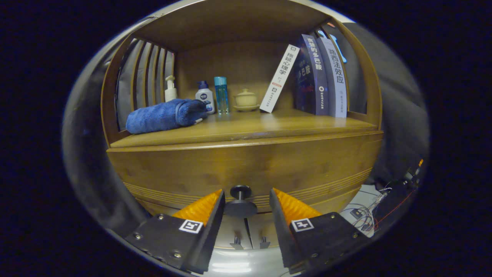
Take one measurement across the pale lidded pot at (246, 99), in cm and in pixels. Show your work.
Physical size: about 7.1 cm
Endpoints: (234, 101), (257, 99)
Apparent size = sqrt((257 - 234)^2 + (101 - 99)^2) = 23 px
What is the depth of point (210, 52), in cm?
35.9
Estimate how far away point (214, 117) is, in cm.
30.3
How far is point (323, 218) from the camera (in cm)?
6.1
